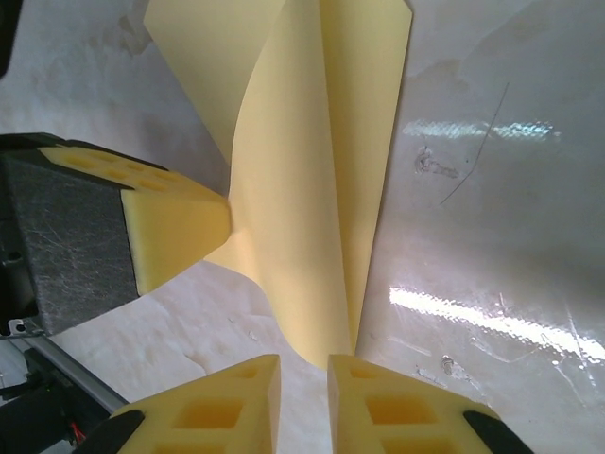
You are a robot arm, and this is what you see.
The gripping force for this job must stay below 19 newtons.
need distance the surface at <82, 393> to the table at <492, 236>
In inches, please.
roughly 15.6 inches
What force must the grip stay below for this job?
The grip must stay below 19 newtons.
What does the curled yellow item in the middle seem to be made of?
Paper or thin card
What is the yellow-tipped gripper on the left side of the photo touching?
It is touching the side of the curled yellow sheet.
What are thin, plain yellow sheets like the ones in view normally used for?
Writing, drawing or crafts
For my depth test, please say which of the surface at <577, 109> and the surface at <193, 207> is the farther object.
the surface at <193, 207>
